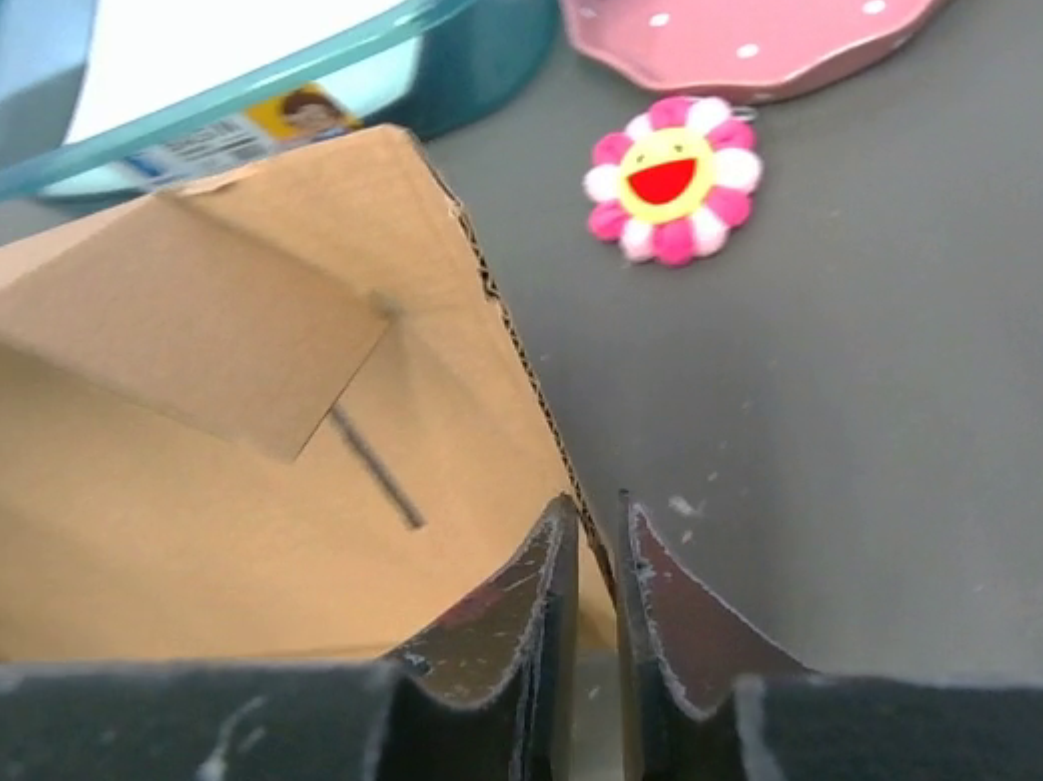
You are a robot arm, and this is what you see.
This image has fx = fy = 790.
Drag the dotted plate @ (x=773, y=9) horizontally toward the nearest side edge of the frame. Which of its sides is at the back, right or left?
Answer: left
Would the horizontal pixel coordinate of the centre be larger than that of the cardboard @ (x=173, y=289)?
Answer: yes
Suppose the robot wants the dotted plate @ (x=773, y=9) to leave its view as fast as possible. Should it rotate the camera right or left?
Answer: left
